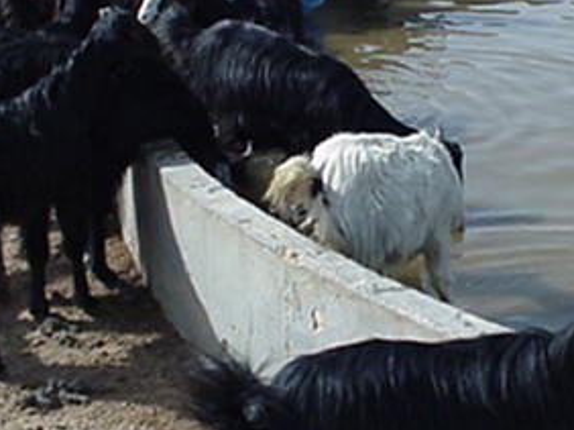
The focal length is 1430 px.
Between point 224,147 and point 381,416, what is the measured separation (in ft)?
10.7

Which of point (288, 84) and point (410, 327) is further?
point (288, 84)

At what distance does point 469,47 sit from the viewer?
10.5 meters

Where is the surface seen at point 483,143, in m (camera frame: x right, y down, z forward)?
(1.16, -0.42, 8.40)

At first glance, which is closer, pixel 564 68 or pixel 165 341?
pixel 165 341

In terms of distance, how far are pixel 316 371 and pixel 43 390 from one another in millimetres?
2061

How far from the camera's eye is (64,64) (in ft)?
19.6

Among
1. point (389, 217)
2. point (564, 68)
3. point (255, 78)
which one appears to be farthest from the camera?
point (564, 68)

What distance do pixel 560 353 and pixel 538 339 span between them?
122 mm

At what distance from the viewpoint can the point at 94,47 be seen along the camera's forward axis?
5897 mm

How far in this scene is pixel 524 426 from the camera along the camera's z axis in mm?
3634

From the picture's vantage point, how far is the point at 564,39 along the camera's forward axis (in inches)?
421

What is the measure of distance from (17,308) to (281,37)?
5.55 feet

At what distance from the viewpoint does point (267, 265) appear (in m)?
5.12

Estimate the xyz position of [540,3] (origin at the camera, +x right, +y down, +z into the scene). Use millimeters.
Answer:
(2144, -1791, 11952)

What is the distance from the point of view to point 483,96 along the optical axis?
364 inches

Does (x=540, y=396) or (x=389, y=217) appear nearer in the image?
(x=540, y=396)

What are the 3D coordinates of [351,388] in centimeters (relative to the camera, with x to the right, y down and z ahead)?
(16, 43, 358)

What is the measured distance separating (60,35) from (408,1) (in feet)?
18.6

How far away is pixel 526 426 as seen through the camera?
3.63m

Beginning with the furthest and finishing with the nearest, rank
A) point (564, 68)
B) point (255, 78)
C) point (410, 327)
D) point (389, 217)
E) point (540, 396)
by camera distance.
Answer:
point (564, 68) → point (255, 78) → point (389, 217) → point (410, 327) → point (540, 396)

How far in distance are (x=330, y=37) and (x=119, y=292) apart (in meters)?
4.85

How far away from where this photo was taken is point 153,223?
6.13m
